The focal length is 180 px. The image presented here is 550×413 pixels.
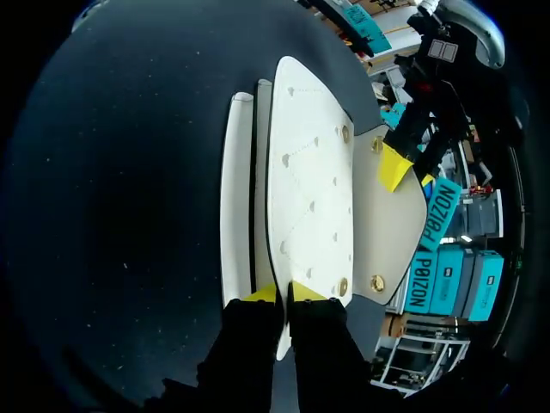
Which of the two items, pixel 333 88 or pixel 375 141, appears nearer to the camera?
pixel 375 141

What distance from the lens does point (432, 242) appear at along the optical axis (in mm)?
664

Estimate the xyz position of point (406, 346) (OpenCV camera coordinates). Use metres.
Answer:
(1.873, 2.047, 1.773)

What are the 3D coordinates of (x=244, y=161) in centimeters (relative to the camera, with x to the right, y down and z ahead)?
(-3.2, -4.2, 13.8)

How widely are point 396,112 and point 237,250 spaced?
258.4 centimetres

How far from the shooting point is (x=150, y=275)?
8.9 cm

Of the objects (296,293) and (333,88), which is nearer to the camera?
(296,293)

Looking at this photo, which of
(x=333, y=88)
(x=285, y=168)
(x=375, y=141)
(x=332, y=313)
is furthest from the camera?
(x=333, y=88)

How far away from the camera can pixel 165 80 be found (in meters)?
0.09

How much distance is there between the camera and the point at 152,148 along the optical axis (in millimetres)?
92

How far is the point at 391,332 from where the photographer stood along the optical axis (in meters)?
0.71

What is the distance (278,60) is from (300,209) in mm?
203

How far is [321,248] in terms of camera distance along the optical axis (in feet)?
0.45

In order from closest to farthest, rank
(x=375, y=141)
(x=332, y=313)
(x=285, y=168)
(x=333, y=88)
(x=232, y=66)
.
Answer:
1. (x=332, y=313)
2. (x=285, y=168)
3. (x=232, y=66)
4. (x=375, y=141)
5. (x=333, y=88)

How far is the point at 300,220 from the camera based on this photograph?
116 millimetres

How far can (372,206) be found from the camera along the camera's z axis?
17.4 cm

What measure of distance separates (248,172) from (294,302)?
0.329 feet

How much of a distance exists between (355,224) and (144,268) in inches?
7.61

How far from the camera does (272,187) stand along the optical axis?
0.10 meters

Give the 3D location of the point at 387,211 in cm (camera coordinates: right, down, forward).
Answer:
(10.1, -0.3, 16.0)

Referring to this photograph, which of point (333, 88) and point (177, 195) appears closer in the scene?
point (177, 195)

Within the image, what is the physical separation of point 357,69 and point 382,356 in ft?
13.11

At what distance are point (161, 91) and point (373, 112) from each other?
1.664 ft
